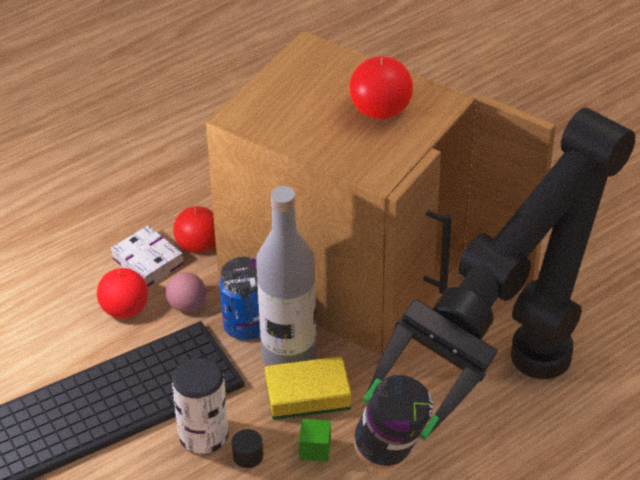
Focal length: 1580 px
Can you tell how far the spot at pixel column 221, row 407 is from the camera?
6.6 feet.

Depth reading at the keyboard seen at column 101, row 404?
6.9 feet.

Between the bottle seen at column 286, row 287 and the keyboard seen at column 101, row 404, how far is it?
1.0 feet.

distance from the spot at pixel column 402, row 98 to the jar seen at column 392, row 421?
1.5 feet.

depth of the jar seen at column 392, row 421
6.0 feet.

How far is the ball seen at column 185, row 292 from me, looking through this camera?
7.2 feet.

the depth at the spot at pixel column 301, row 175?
6.7 feet.

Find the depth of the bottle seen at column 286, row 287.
6.7 feet.

